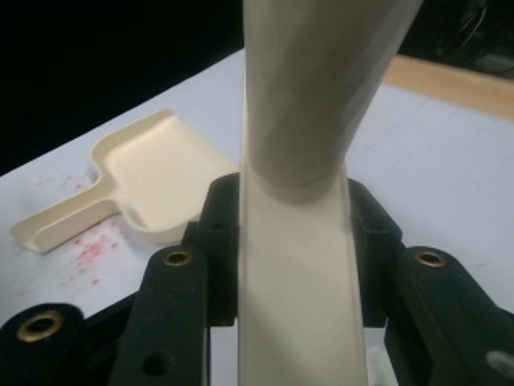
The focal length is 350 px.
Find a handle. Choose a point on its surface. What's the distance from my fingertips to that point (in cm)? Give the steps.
Where the fingertips would meet: pixel (283, 219), depth: about 11.2 cm
Handle: pixel (50, 227), depth: about 26.8 cm
Ahead = object depth - fingertip depth = 26.8 - 11.2 = 15.6 cm
Right of the fingertips: about -16.8 cm
Down from the fingertips: about 1.8 cm
Straight-line distance = sqrt(ahead^2 + right^2 + down^2) = sqrt(15.6^2 + (-16.8)^2 + 1.8^2) = 23.0 cm
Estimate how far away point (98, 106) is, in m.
0.596
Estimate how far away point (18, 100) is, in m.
0.505
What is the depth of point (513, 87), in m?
0.357
